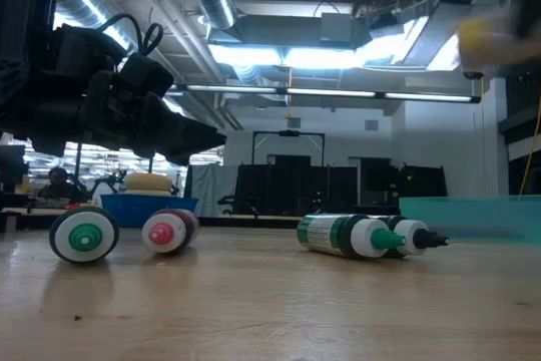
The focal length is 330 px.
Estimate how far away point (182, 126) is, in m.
0.358
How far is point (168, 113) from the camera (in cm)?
35.4
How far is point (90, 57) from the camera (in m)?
0.380
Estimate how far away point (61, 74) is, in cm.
36.9
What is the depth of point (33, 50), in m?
0.389
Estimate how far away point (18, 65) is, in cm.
37.0
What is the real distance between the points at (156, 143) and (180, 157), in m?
0.062
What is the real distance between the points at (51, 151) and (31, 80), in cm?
8.1
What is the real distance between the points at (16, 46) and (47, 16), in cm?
6.0
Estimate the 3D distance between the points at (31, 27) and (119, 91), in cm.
17.1
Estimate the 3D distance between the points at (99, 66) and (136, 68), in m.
0.057
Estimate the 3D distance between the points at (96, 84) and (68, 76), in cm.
11.7
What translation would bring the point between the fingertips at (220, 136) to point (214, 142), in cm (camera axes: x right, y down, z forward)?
-1.0, 0.6, 1.1
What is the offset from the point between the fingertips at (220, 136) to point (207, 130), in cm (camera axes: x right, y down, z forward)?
-1.0, -0.4, -1.7
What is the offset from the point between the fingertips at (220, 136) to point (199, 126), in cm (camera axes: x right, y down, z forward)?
-1.8, -0.9, -1.8
